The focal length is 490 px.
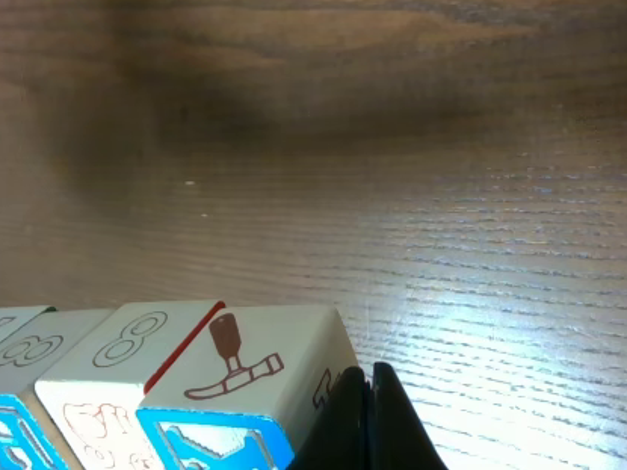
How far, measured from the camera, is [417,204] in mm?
187

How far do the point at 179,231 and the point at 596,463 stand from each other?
0.676ft

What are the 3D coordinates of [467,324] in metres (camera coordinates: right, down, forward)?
(0.059, 0.034, 0.183)

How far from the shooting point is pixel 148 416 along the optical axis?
0.092 metres

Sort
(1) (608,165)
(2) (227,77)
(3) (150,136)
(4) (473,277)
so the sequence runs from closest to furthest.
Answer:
(1) (608,165) → (4) (473,277) → (2) (227,77) → (3) (150,136)

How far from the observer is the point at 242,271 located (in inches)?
9.30

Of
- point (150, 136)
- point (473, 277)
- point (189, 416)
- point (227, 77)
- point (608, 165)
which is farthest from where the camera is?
point (150, 136)

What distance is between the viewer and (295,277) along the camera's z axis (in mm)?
221

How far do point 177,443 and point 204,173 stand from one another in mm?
164

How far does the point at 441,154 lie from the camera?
0.179 metres

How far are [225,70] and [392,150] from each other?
0.090 m

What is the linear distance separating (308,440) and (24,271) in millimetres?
321

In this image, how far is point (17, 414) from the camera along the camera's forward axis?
0.112 metres

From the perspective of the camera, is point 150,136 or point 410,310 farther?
point 150,136

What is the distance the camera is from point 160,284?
266 millimetres

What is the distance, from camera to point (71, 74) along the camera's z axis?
0.920 ft

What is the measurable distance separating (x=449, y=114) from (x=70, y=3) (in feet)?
0.726

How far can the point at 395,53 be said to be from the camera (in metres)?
0.183

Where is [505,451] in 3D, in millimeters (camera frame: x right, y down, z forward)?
(73, 83, 182)

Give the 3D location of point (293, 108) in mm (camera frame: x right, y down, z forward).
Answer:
(-8, -54, 210)

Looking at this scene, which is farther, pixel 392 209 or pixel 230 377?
pixel 392 209

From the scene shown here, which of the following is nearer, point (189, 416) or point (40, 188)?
point (189, 416)
